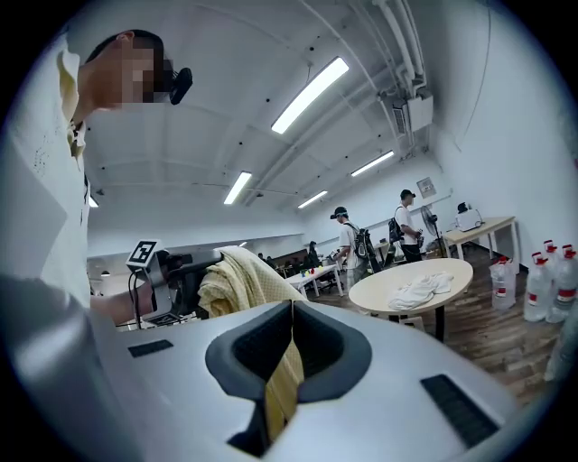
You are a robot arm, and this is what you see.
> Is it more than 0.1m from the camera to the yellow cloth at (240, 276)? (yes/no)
yes
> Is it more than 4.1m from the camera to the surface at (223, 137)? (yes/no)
no
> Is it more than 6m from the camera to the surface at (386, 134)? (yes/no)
no
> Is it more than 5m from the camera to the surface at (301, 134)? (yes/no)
no
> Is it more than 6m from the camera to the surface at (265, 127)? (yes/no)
no
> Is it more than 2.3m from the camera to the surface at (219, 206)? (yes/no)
yes
